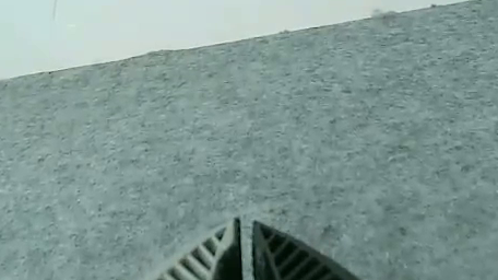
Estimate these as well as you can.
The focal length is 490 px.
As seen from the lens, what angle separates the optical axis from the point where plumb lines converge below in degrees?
54
